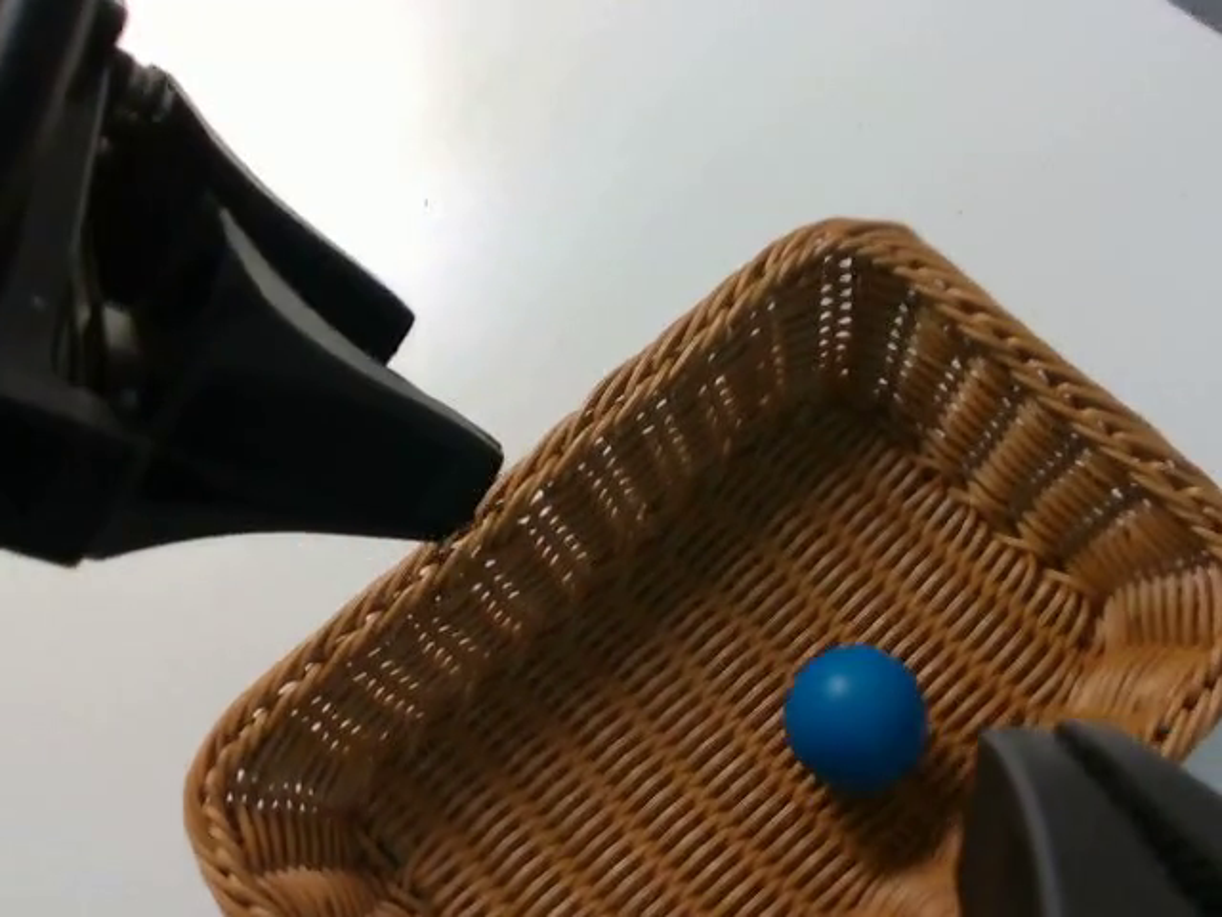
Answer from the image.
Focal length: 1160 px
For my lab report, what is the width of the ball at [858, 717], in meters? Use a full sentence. The ball at [858, 717] has a width of 0.04 m.
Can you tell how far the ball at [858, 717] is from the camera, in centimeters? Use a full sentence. The ball at [858, 717] sits 35 cm from the camera.
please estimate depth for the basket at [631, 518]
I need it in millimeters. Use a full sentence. The depth of the basket at [631, 518] is 415 mm.
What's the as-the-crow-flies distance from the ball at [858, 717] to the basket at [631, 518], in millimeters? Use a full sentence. The ball at [858, 717] and the basket at [631, 518] sit about 108 mm from each other.
